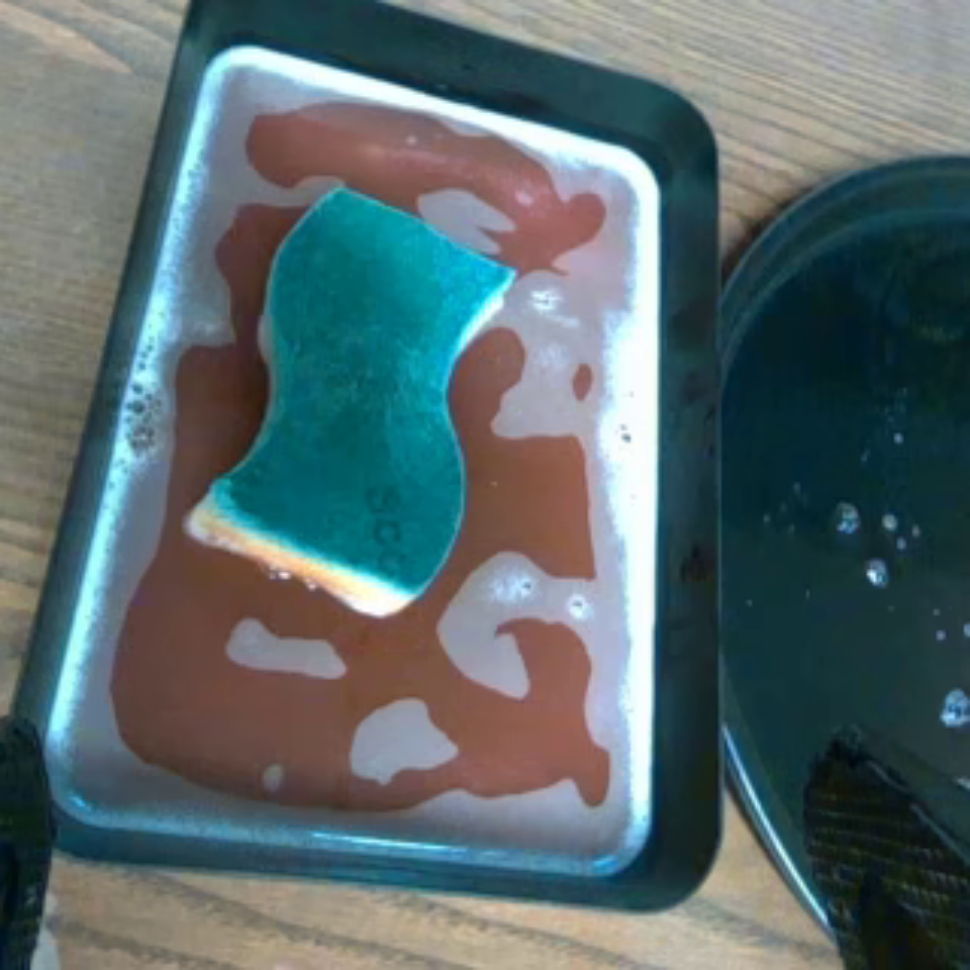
- Along the gripper's pointing direction, would the small rectangular metal tray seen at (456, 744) lie beyond a 300 mm advance? (Y/N)
- N
- Does the sponge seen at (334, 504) lie left or right of the jaws?
- left
- How far laterally do the gripper fingers have to travel to be aligned with the small rectangular metal tray (mm)? A rough figure will do.
- right by 7 mm
- Quick check: fingertips to the sponge, along the approach axis, how far (mm)? A rough figure will do.
- about 166 mm
